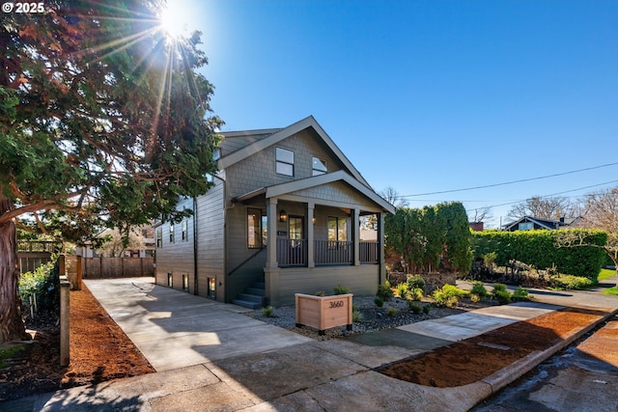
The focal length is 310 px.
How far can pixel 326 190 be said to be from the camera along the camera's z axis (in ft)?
37.2

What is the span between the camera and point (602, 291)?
1516 cm

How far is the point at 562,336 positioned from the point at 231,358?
719 cm

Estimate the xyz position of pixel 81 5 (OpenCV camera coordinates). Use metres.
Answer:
(-2.93, -2.59, 4.01)

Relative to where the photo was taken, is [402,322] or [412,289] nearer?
[402,322]

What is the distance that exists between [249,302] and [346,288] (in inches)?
134

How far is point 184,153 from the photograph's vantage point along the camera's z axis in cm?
580

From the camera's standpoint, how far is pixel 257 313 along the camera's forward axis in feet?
29.7

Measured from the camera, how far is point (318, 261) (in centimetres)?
1162

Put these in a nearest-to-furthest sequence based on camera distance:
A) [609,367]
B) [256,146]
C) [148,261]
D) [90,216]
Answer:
[609,367] → [90,216] → [256,146] → [148,261]

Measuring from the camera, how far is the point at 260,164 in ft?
39.3

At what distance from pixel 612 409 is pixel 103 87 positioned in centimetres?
819

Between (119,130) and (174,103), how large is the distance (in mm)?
1385

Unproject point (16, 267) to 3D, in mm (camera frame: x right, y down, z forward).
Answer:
(-5430, 1149, 5781)

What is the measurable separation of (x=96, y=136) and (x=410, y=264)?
15589mm

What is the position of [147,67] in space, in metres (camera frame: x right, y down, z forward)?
(-2.44, -2.10, 4.70)

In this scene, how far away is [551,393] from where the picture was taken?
4293 mm

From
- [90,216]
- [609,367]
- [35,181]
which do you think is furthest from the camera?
[90,216]

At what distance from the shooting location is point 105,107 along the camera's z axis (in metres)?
5.47

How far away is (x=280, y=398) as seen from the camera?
3719 millimetres

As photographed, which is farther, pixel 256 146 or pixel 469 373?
pixel 256 146

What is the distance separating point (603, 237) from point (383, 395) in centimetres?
2072

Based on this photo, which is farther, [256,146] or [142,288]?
[142,288]
